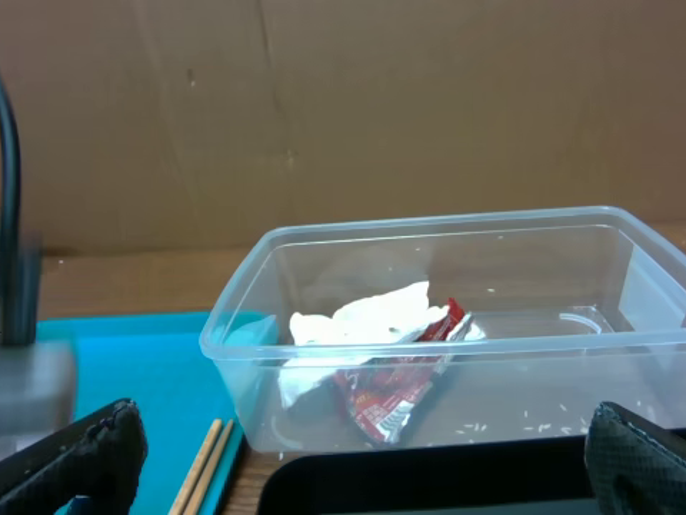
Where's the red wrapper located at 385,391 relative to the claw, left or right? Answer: Right.
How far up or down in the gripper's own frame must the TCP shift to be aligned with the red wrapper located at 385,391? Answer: Down: 124 mm.
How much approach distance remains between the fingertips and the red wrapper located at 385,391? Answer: Approximately 154 mm.
